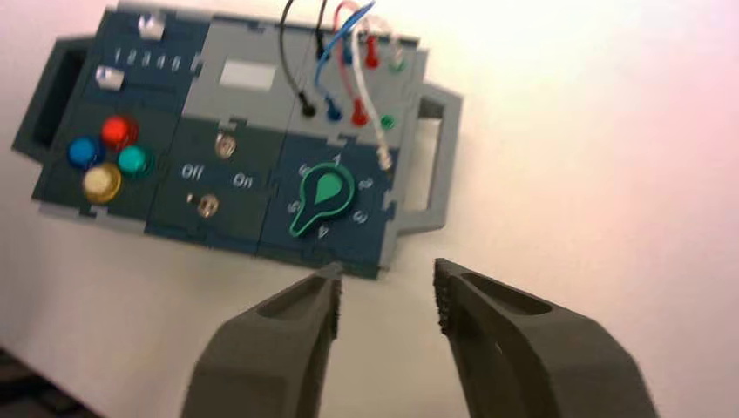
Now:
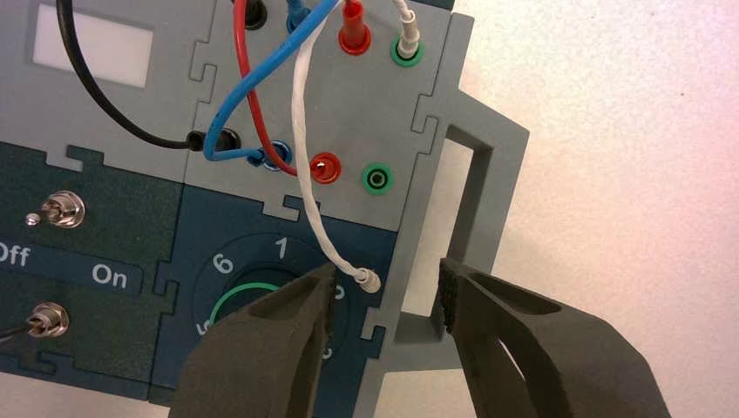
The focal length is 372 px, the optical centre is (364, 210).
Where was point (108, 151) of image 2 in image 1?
[250, 118]
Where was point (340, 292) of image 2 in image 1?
[370, 181]
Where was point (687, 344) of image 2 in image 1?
[621, 262]
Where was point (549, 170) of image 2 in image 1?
[497, 150]
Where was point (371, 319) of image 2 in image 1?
[388, 196]
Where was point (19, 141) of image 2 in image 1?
[208, 116]
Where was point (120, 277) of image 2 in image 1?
[249, 179]
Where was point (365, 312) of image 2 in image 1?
[384, 193]
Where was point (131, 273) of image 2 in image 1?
[255, 177]
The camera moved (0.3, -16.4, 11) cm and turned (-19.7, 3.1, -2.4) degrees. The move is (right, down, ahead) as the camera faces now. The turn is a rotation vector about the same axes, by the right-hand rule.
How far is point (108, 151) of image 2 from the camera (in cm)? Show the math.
Match in image 1: (250, 118)
Lens distortion: small
Corrected for the turn = (250, 118) rotated by (19.7, -3.1, 2.4) degrees = (214, -47)
Disparity in y = -47 - 151 = -198 px
Pixels from centre = -47 - 210 = -257 px
Depth = (focal length * move down - pixels from centre * move ahead) / disparity = (372 * (-16.4) - (-257) * 11) / (-198) = (-6100.8 - (-2827)) / (-198) = -3273.8 / (-198) = 16.5 cm
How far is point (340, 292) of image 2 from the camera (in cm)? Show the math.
Match in image 1: (370, 181)
Lens distortion: small
Corrected for the turn = (370, 181) rotated by (19.7, -3.1, 2.4) degrees = (353, 43)
Disparity in y = 43 - 292 = -249 px
Pixels from centre = 43 - 210 = -167 px
Depth = (focal length * move down - pixels from centre * move ahead) / disparity = (372 * (-16.4) - (-167) * 11) / (-249) = (-6100.8 - (-1837)) / (-249) = -4263.8 / (-249) = 17.1 cm
